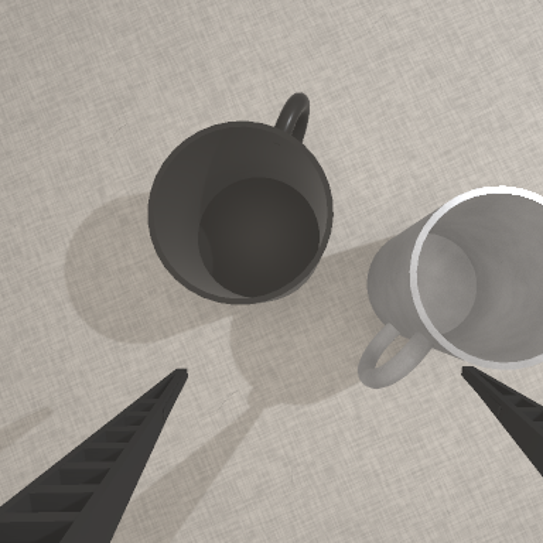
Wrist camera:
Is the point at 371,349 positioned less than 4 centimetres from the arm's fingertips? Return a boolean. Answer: false
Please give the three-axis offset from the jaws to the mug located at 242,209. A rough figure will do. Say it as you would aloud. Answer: left: five centimetres, up: five centimetres, forward: thirteen centimetres
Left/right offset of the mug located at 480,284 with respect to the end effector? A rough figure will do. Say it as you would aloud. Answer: right: eleven centimetres
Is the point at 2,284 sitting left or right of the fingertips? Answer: left
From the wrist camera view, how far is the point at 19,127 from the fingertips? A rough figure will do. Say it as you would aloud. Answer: twenty-nine centimetres
